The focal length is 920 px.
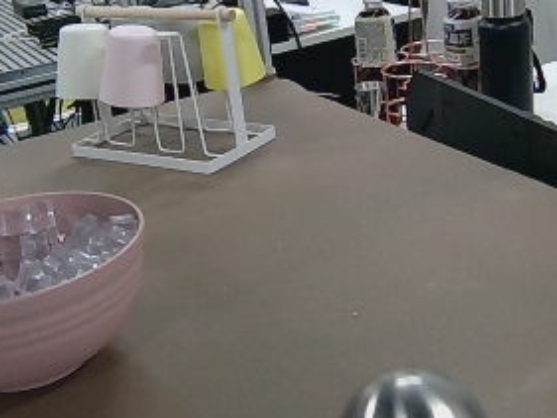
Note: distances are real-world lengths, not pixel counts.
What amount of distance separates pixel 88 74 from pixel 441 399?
1023mm

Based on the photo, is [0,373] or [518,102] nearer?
[0,373]

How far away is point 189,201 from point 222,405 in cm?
38.1

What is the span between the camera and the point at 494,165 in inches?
37.36

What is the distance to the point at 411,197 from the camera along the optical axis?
902 millimetres

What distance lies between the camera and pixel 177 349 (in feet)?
2.301

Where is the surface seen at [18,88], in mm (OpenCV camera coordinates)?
(-517, -243, 1853)

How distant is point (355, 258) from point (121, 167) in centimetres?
40.7

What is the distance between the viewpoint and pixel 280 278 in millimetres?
786

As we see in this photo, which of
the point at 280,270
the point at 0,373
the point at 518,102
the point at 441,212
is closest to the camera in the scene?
the point at 0,373

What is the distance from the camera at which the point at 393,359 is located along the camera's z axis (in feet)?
2.123

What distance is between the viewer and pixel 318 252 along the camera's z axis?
0.820 m

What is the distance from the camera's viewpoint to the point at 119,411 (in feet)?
2.096

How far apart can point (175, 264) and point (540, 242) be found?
32.3 centimetres

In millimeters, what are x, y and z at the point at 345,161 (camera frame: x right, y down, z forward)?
(75, -53, 1021)

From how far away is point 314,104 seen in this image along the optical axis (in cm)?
123.8

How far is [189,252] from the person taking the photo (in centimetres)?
85.8

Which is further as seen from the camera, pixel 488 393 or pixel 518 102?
pixel 518 102

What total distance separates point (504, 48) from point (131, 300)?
73.8cm

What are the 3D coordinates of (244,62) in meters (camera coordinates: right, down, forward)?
(-0.040, -0.176, 1.095)

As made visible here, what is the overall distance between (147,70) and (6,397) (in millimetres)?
482

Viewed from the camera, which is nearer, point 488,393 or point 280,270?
point 488,393

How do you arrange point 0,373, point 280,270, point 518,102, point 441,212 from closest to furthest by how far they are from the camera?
point 0,373, point 280,270, point 441,212, point 518,102
